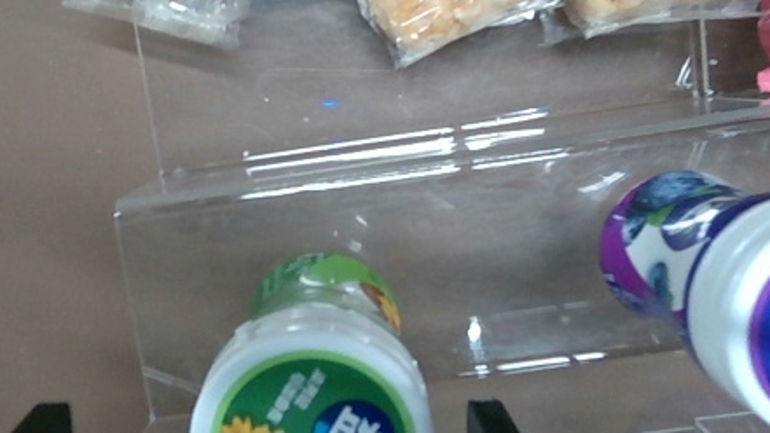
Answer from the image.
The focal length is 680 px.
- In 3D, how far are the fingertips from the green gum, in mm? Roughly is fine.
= 11
